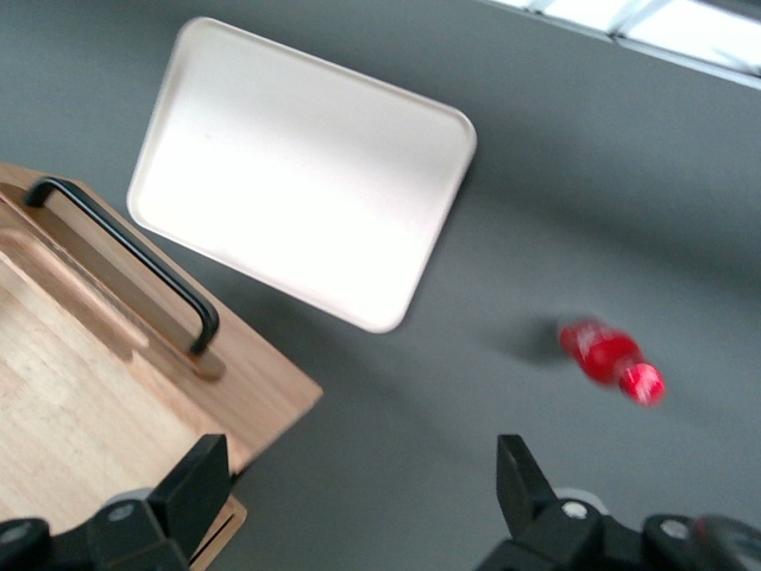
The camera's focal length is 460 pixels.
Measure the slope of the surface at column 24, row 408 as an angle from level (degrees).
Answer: 1
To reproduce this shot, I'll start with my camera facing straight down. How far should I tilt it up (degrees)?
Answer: 10
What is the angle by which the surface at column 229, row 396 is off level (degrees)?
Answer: 88
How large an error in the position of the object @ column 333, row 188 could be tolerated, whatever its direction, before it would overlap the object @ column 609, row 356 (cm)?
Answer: 16.6
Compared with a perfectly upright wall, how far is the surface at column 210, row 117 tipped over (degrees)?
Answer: 90
